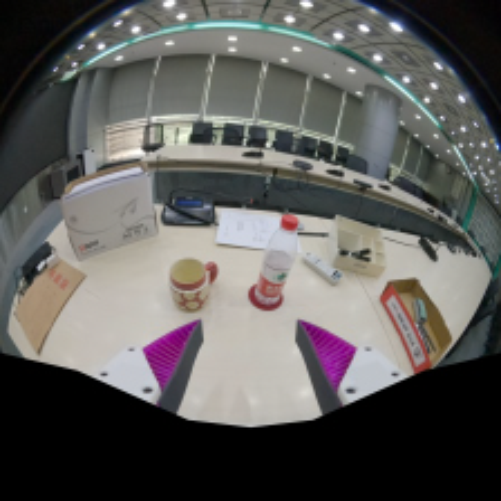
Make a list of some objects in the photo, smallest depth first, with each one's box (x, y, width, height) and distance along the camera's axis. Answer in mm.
- plastic water bottle: [248, 215, 49, 94]; 368 mm
- red patterned mug: [170, 257, 49, 54]; 370 mm
- white cardboard box: [60, 163, 99, 96]; 440 mm
- white remote control: [304, 253, 38, 31]; 553 mm
- beige storage box: [327, 215, 60, 62]; 644 mm
- white paper sheet: [217, 210, 65, 38]; 683 mm
- black office chair: [394, 177, 22, 18]; 2830 mm
- black office chair: [344, 154, 23, 20]; 2847 mm
- black office chair: [141, 123, 25, 29]; 3639 mm
- black office chair: [190, 121, 25, 22]; 3645 mm
- black office chair: [221, 123, 23, 22]; 3848 mm
- black office chair: [273, 130, 20, 22]; 3859 mm
- black office chair: [246, 125, 22, 23]; 4123 mm
- black office chair: [297, 136, 21, 23]; 4286 mm
- black office chair: [318, 141, 15, 22]; 4781 mm
- black office chair: [335, 145, 14, 21]; 4976 mm

